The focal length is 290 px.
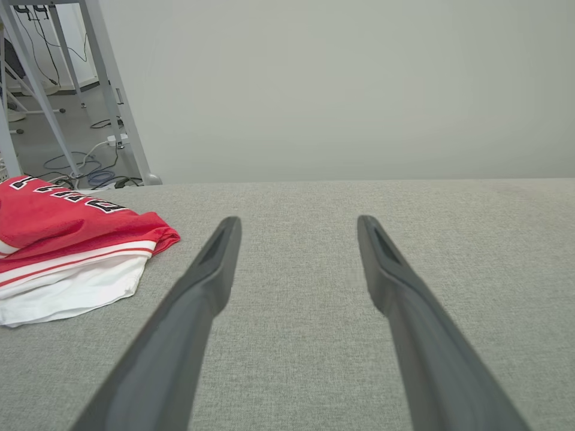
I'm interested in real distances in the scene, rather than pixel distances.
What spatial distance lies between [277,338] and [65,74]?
3010 mm

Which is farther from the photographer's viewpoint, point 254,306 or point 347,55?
point 347,55

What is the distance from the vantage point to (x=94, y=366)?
229 mm

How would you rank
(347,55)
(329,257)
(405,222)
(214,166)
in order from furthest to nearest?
(214,166) > (347,55) > (405,222) > (329,257)

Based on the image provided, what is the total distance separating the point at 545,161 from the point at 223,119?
740mm

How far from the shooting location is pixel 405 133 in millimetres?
634

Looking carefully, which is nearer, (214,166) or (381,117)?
(381,117)

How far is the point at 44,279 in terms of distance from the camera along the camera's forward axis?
0.894 feet

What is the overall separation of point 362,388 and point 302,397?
1.71 inches

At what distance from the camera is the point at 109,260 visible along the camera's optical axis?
0.960ft

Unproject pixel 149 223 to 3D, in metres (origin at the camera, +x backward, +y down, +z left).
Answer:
(-0.331, 0.009, 0.157)

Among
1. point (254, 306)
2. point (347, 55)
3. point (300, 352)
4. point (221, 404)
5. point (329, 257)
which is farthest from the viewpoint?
point (347, 55)

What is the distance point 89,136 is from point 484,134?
6.440ft

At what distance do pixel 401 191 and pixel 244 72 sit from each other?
0.392 meters

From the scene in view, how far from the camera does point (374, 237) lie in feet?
0.303

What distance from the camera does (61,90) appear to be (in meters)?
2.425

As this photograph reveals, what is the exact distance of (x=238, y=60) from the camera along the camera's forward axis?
571 mm

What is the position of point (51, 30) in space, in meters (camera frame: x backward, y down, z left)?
(-2.009, -1.352, 1.728)

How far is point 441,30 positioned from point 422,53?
0.047 m

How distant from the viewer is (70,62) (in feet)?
6.932

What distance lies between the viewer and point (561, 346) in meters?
0.228

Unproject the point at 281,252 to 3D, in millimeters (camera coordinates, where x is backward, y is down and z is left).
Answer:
(-322, 41, 7)

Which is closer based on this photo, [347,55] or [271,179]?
[347,55]
